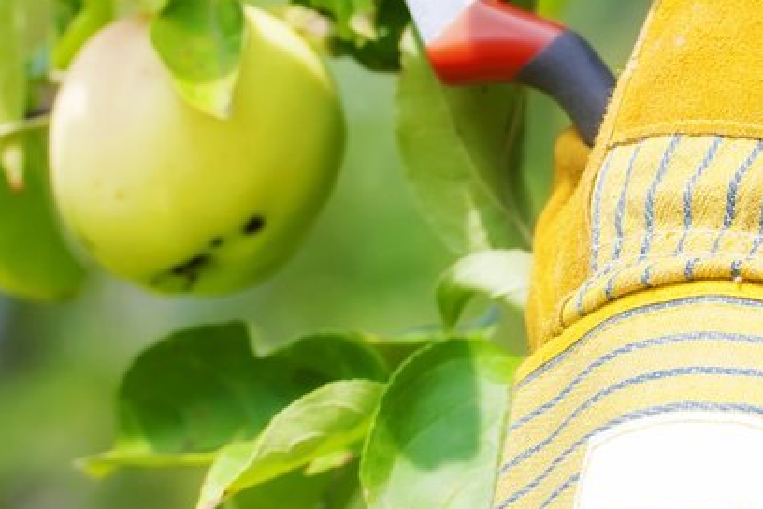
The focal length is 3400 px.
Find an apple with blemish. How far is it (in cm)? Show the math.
Pixel: (195, 158)
Opposite edges: (51, 178), (343, 139)
Span in pixels = √((343 − 51)² + (178 − 139)²) = 295 px
Actual span ≈ 7.4 cm
Depth = focal length × actual span / span in pixels = 3400 × 7.4 / 295 = 85.3 cm
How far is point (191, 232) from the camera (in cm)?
85.8
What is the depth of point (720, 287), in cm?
69.4
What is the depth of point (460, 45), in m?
0.774
